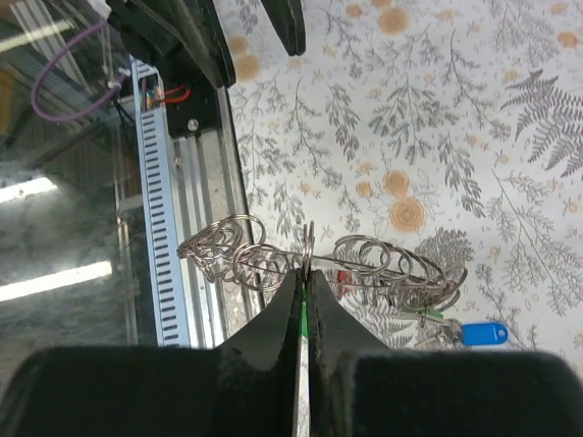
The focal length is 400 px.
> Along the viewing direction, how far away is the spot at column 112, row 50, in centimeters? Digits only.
60.0
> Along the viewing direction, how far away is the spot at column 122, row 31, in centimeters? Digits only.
43.0
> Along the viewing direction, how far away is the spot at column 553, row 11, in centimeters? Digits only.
47.7
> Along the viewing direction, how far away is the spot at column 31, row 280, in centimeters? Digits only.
52.7
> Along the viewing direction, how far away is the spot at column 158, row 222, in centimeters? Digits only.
51.1
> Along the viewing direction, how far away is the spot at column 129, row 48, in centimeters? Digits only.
45.5
